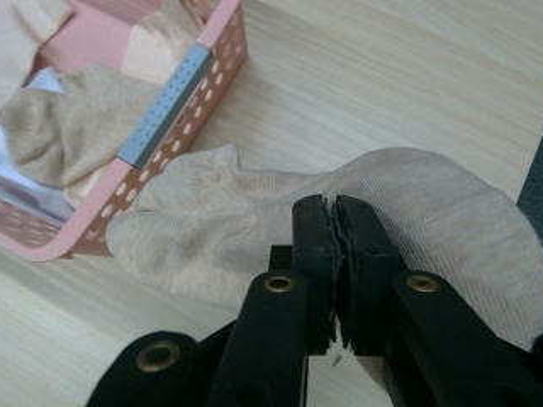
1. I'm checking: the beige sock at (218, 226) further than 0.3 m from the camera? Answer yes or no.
No.
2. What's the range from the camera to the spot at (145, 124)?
0.20 m or so.
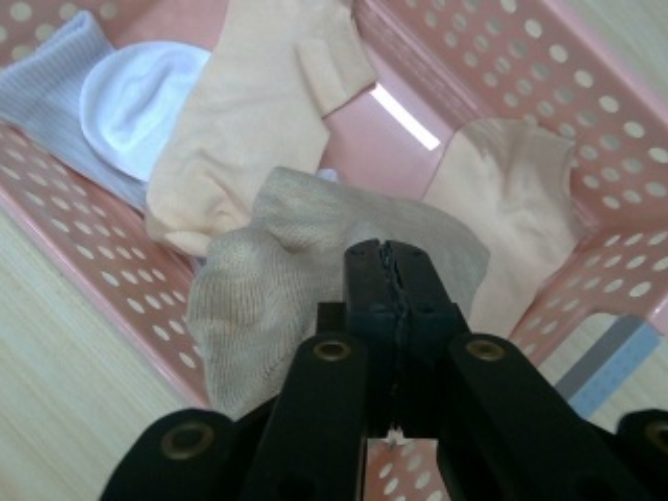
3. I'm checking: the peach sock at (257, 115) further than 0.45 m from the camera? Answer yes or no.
No.
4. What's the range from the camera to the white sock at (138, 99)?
0.24 m or so.
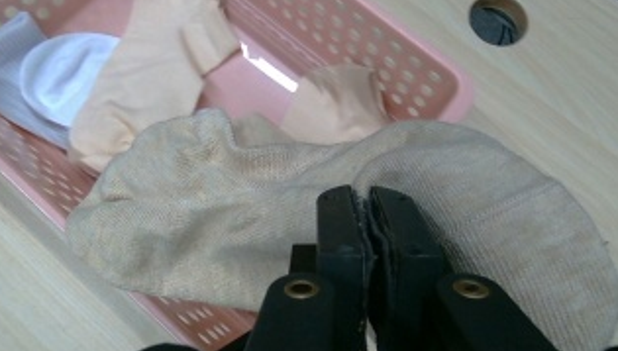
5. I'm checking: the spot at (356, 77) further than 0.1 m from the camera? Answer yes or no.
Yes.
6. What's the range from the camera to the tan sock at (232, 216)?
0.14 m or so.
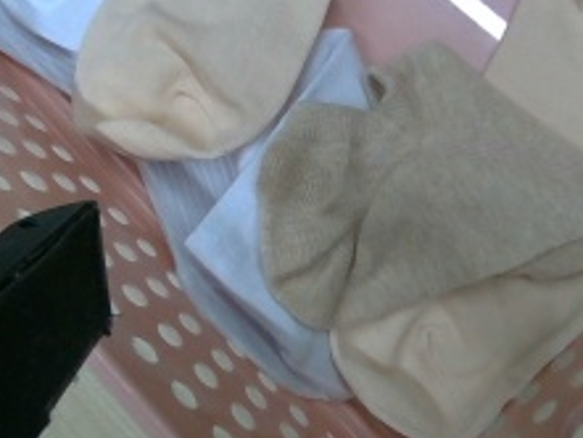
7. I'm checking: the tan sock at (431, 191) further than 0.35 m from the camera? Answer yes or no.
No.
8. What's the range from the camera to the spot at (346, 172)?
0.18 m or so.
